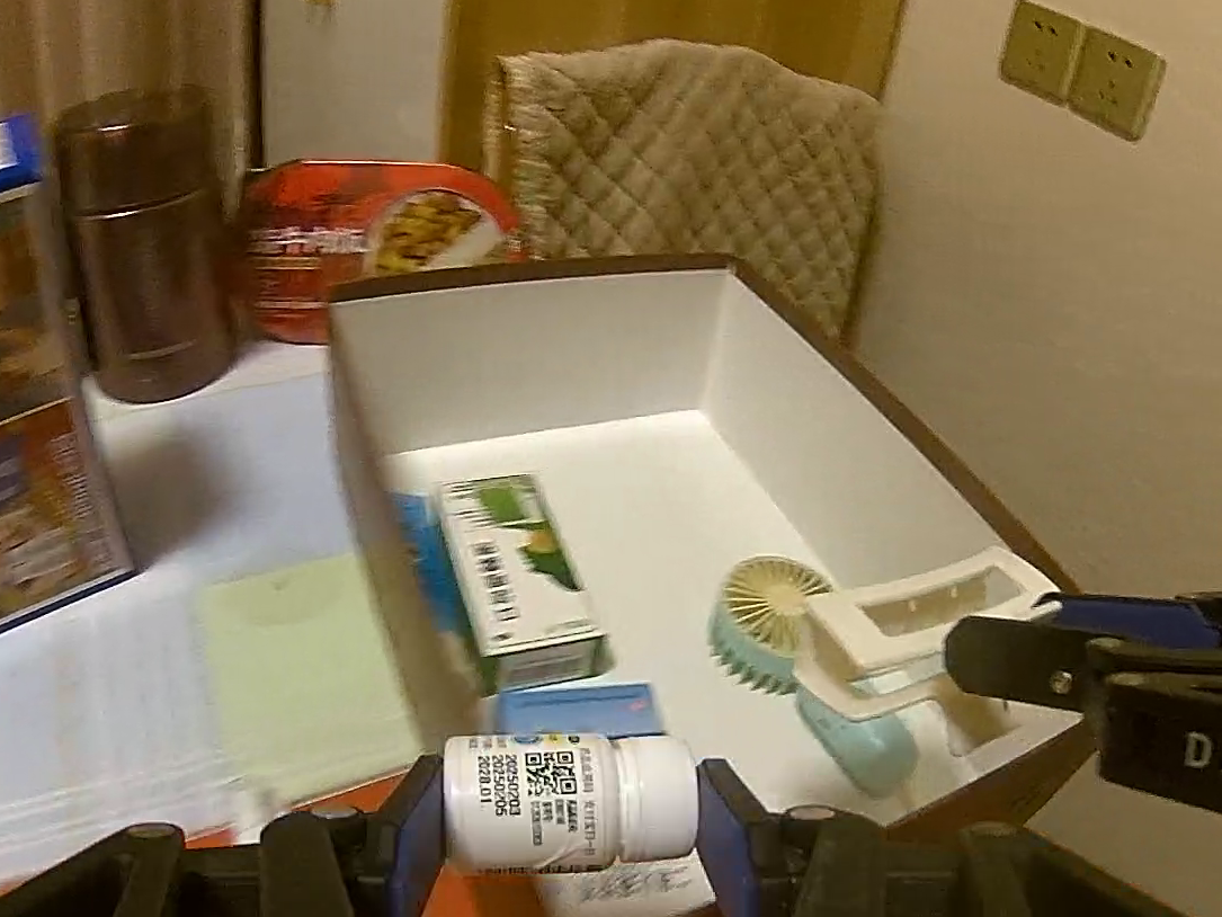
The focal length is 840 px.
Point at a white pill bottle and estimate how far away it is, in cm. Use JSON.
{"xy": [532, 803], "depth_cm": 13.5}
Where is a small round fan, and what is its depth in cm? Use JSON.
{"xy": [757, 621], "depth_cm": 37.8}
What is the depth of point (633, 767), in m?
0.139
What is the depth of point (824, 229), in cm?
76.8
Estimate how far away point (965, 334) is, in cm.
80.6
